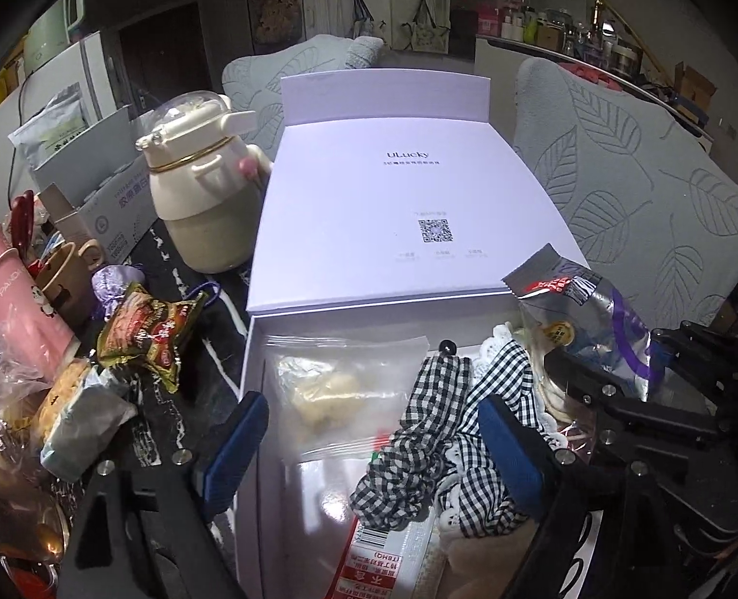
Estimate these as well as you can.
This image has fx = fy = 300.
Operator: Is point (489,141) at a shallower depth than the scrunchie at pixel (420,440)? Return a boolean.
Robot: False
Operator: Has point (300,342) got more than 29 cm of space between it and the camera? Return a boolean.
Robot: False
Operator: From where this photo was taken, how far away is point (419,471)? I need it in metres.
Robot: 0.111 m
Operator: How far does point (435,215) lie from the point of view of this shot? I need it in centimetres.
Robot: 18.5 cm
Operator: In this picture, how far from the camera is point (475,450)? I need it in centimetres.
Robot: 10.9 cm
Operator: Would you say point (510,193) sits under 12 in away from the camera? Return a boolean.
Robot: True
